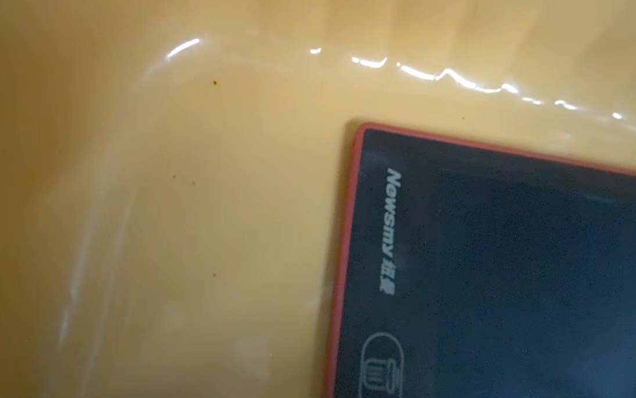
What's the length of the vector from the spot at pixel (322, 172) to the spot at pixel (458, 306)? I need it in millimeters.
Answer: Around 51 mm.
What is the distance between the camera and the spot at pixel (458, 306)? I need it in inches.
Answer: Around 4.1 in.
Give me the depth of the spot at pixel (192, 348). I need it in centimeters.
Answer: Around 10.1 cm.
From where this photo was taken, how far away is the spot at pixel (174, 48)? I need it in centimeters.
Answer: Around 11.4 cm.
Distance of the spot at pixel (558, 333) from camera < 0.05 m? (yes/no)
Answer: No.
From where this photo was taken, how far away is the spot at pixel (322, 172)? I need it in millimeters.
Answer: Around 112 mm.
